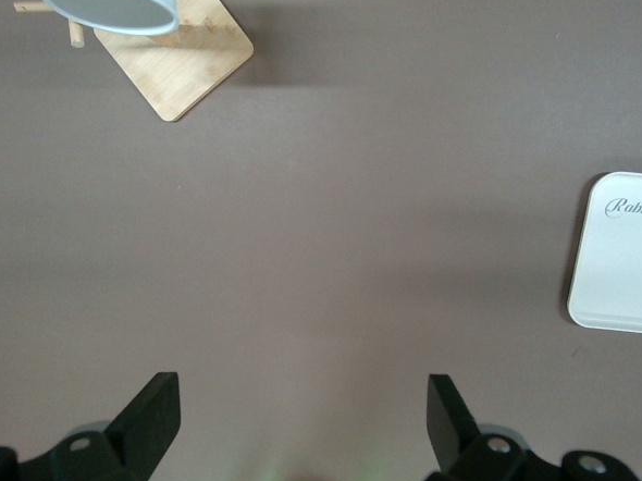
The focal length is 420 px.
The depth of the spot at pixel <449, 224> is 58.9 centimeters.
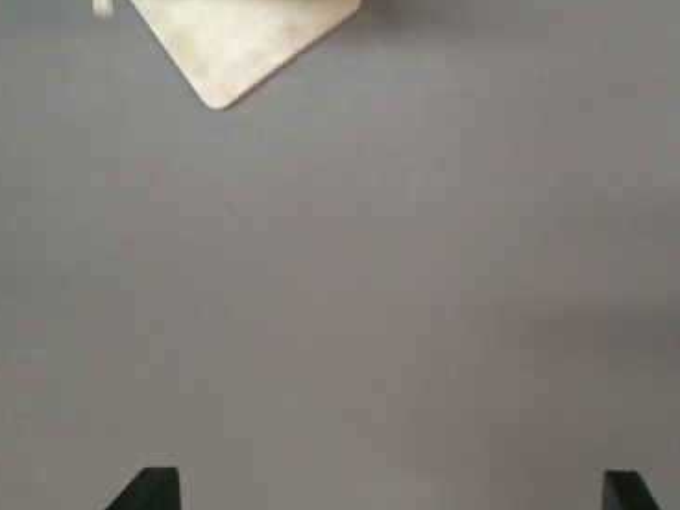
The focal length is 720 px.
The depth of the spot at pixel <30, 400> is 71.4 centimeters.
